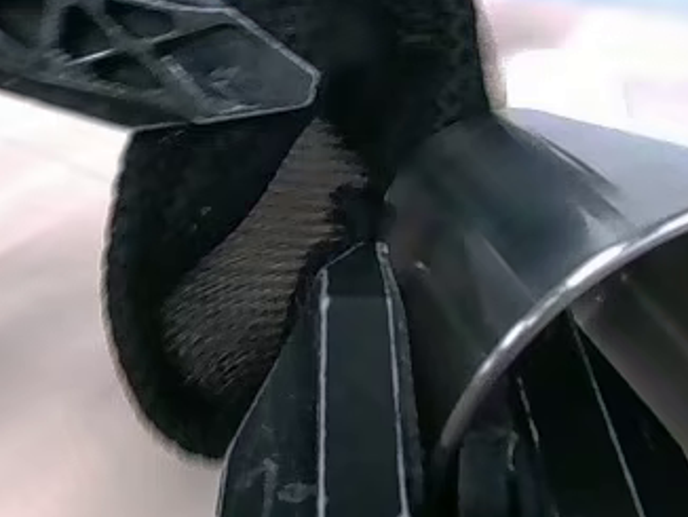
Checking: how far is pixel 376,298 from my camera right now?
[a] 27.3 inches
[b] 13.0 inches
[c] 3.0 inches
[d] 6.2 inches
c
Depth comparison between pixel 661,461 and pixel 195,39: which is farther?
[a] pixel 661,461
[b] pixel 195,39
b
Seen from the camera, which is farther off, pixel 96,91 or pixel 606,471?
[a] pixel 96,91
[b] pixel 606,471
a
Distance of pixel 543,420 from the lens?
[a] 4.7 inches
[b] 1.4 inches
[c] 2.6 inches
c
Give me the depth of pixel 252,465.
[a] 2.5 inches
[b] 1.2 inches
a
